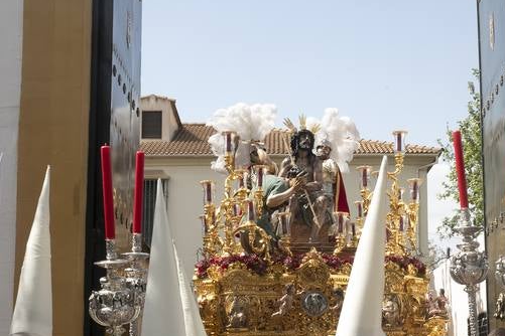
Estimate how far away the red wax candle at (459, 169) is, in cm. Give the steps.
Opposite edges: (455, 130), (464, 210)
Real size: about 36.5 cm
Size in the image = sqrt((464 - 455)^2 + (210 - 130)^2) = 81 px
Focal length: about 1250 px
Distance = focal length * real size / size in the image = 1250 * 36.5 / 81 = 563.3 cm
